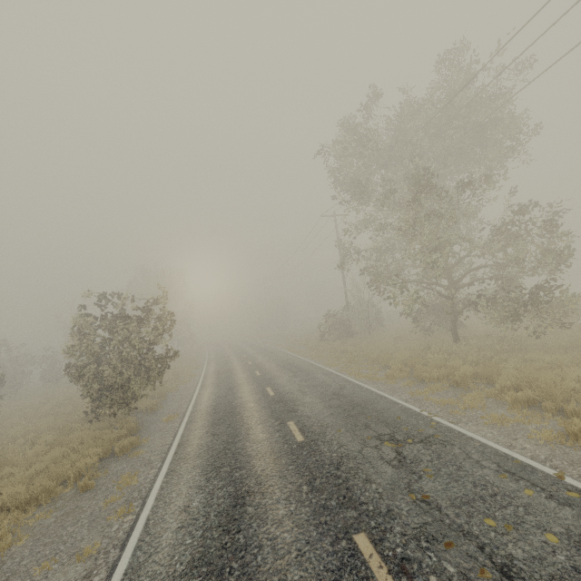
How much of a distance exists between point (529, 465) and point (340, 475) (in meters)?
3.44

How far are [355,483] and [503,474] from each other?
2.57 m

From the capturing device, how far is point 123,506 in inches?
256

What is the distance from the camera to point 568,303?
38.0 feet

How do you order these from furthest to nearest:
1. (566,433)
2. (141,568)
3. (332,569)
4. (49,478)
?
(49,478) > (566,433) > (141,568) > (332,569)

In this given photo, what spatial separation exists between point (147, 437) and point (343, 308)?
71.2 feet

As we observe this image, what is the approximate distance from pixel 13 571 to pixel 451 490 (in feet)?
26.0

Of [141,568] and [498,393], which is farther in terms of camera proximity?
[498,393]

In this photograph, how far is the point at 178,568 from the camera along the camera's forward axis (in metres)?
4.36

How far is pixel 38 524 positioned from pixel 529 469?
1028 cm

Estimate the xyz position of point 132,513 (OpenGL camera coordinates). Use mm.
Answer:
(-3425, -4819, -6281)

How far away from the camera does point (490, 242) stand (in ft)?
46.3

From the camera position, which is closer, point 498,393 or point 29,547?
point 29,547

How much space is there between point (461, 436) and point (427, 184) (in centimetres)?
892

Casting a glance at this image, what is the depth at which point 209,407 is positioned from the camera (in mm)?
12727

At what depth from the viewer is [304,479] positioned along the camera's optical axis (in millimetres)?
5914

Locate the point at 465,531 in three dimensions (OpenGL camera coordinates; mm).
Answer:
(2423, -3341, -4027)

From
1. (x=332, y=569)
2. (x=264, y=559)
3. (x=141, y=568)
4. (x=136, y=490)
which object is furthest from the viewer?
(x=136, y=490)

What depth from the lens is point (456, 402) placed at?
29.0ft

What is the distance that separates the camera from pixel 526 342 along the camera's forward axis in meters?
14.1

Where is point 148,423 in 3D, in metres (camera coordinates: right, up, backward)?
(-6.21, -5.82, -12.70)

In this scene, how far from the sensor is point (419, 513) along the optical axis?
4496mm
